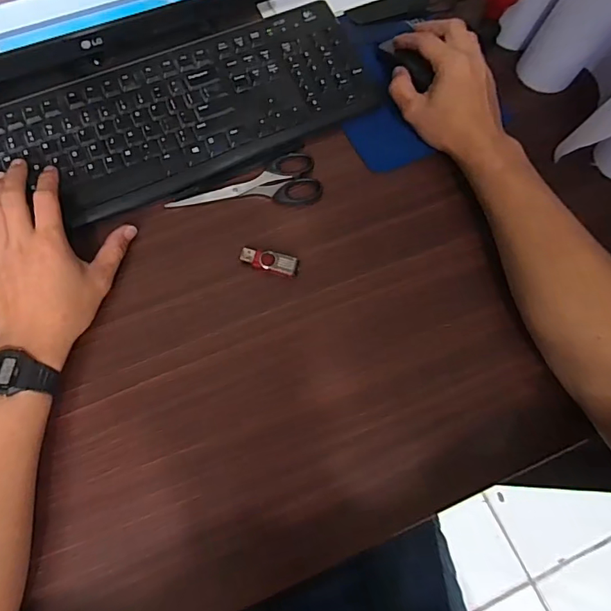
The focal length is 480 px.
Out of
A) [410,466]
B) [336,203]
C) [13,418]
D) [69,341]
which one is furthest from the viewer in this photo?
[336,203]

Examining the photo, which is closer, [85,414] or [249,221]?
[85,414]

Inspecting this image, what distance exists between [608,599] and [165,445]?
1062 mm

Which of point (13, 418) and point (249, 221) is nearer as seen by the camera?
point (13, 418)

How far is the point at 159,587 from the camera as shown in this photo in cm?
36.7

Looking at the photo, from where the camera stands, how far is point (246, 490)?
1.298 ft

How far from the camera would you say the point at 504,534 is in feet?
3.910

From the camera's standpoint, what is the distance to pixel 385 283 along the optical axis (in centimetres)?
46.1

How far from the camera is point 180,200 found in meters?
0.460

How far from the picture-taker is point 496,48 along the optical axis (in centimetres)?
58.3

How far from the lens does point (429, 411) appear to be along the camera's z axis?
442 millimetres

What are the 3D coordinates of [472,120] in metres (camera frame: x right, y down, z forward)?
(0.157, -0.180, 0.469)

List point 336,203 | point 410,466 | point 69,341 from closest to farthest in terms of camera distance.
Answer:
point 69,341 → point 410,466 → point 336,203

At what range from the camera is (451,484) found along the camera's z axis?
42.7 cm

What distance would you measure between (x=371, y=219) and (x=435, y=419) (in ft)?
0.619

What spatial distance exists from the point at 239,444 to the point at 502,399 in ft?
0.752

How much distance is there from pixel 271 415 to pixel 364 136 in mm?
300

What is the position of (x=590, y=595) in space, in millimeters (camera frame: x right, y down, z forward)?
(551, 564, 1093)

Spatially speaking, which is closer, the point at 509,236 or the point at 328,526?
the point at 328,526

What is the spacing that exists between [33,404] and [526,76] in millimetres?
614

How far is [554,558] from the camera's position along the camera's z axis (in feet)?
3.746

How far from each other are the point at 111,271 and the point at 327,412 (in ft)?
0.736

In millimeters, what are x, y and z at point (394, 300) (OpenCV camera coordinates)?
(80, -7, 462)
